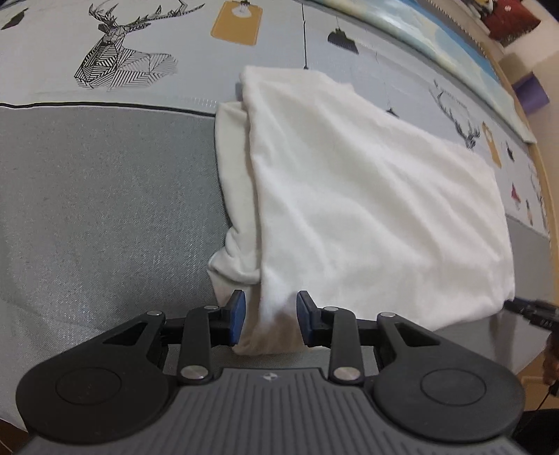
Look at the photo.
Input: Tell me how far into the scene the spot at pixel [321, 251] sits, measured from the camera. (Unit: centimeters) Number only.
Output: 19.5
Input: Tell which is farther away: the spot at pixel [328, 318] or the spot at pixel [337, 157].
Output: spot at pixel [337, 157]
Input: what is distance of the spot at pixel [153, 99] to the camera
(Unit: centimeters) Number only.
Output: 21.4
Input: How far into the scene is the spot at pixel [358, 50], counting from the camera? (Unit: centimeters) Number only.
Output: 33.6
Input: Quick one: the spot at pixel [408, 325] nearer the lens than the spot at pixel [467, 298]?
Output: yes
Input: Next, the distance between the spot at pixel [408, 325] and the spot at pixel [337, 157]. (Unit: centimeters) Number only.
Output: 17.4
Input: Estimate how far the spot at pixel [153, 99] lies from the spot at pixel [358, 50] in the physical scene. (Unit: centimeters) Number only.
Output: 33.8
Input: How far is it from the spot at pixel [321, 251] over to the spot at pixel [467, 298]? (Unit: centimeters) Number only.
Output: 21.0
